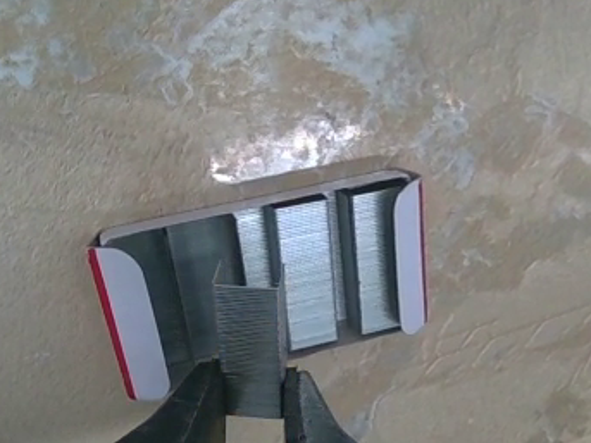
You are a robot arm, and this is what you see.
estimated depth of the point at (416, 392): 18.2 cm
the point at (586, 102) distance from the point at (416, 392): 8.6 cm
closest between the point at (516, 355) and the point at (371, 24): the point at (371, 24)
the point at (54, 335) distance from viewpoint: 14.9 cm
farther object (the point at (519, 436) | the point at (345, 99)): the point at (519, 436)
